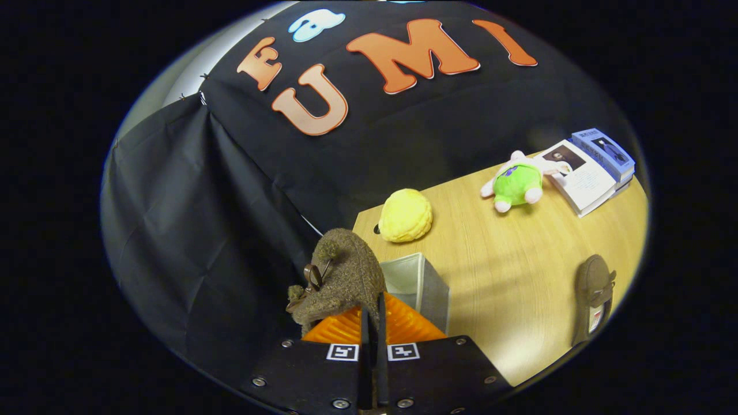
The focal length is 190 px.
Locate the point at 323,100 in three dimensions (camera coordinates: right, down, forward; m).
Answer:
(-0.183, -0.478, 0.548)

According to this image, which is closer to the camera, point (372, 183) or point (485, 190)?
point (485, 190)

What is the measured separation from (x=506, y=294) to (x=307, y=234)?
0.846 meters

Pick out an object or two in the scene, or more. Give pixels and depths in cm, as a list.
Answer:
- wooden bench [519,271]: 28.1 cm
- black cloth wall [230,190]: 66.5 cm
- green outfit [517,183]: 32.4 cm

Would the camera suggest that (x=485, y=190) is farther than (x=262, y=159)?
No

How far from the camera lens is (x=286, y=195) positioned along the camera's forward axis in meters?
0.847

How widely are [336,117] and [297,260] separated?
28.06 inches

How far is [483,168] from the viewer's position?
1.993 feet

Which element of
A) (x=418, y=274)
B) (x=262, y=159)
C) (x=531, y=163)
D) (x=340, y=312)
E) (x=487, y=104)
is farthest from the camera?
(x=262, y=159)

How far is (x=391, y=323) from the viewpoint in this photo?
9.6 centimetres

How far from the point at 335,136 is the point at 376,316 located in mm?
705

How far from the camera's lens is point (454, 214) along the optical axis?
0.514m

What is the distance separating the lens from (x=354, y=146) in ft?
2.201

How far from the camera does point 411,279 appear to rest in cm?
29.2

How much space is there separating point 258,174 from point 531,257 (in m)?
1.049

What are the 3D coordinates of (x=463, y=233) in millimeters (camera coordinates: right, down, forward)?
(229, 54, 447)

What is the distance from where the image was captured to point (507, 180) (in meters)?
0.353

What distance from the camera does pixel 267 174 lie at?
2.660 ft
